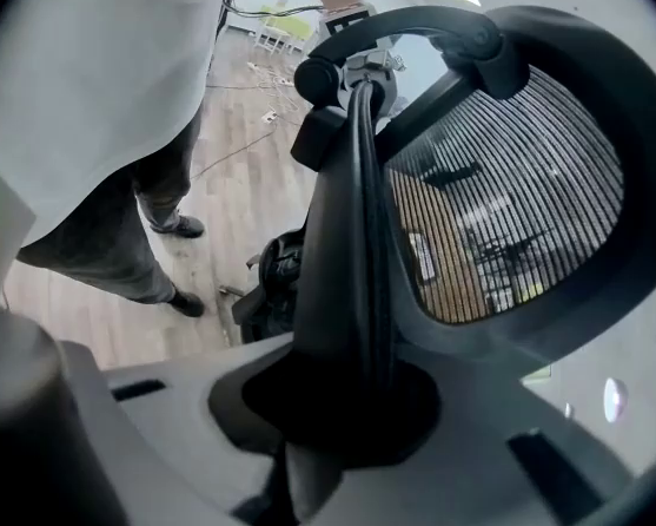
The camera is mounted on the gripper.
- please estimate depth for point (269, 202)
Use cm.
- ~121.1 cm
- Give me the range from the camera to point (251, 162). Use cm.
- ~119.9 cm
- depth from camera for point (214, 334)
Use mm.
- ~825 mm
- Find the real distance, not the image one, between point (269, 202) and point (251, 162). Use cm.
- ~38.1 cm
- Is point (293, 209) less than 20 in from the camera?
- no
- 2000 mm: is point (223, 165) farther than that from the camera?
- no
